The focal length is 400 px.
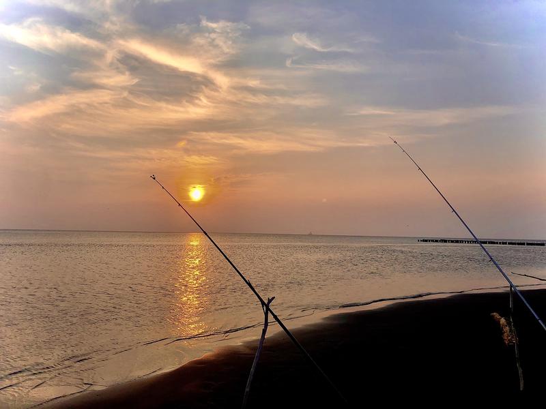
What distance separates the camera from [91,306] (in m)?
20.9

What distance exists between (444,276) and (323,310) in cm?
2015

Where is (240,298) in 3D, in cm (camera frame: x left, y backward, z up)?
(188, -2331, -547)

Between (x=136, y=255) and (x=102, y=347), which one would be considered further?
(x=136, y=255)

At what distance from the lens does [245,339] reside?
13969mm

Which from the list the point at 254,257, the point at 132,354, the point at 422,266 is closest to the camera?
the point at 132,354

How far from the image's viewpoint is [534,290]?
25078 mm

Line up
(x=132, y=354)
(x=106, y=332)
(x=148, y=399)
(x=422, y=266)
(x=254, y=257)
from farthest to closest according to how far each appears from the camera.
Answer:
1. (x=254, y=257)
2. (x=422, y=266)
3. (x=106, y=332)
4. (x=132, y=354)
5. (x=148, y=399)

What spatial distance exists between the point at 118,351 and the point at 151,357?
1614mm

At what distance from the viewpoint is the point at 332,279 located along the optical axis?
32.7 meters

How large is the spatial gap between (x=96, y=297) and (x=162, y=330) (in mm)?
9644

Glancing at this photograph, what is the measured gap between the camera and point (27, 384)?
33.6ft

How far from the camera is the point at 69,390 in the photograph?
9.66m

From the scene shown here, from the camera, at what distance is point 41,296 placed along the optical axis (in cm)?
2425

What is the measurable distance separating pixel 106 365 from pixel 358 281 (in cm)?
2212

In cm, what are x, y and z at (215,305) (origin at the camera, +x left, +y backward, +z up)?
(304, -2122, -534)

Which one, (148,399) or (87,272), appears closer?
(148,399)

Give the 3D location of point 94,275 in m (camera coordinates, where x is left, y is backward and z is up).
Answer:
(15.32, -34.56, -6.12)

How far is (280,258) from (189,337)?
4537 cm

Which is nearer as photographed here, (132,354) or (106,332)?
(132,354)

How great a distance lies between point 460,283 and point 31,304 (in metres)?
27.8

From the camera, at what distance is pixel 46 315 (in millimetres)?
18781

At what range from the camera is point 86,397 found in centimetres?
912
